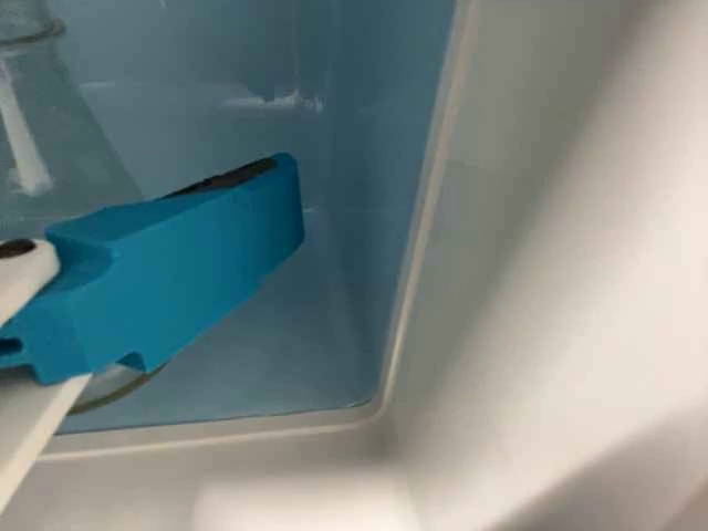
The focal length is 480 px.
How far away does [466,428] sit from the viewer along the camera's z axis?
108mm

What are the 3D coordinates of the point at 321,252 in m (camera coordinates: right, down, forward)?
(-0.015, -0.007, 0.250)

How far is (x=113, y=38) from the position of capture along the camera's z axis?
219 mm

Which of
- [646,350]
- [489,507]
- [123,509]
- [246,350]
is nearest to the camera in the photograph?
[646,350]

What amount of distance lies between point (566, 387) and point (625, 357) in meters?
0.01

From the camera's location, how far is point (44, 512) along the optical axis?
14.7 centimetres

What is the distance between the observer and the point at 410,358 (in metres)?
0.14

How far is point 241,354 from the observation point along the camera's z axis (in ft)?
0.65

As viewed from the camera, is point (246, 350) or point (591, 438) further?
point (246, 350)

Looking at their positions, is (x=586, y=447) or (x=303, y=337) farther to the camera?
(x=303, y=337)

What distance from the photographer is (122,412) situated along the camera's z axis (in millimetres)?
175

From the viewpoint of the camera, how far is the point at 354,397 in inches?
7.16

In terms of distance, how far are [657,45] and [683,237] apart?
0.02m

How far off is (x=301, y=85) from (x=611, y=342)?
216mm

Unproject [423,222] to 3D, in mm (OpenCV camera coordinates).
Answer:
(19, -11, 124)

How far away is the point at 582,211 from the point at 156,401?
0.16m

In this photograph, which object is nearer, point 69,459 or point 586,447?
point 586,447

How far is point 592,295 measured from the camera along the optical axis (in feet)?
0.22

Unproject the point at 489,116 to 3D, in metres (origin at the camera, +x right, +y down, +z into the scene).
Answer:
(0.026, -0.028, 0.090)

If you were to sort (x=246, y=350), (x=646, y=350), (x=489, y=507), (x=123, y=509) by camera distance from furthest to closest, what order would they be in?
(x=246, y=350), (x=123, y=509), (x=489, y=507), (x=646, y=350)

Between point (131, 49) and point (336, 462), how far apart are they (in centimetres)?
20.1

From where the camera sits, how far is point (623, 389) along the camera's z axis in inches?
2.44

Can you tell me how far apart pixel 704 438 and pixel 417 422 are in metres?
0.09
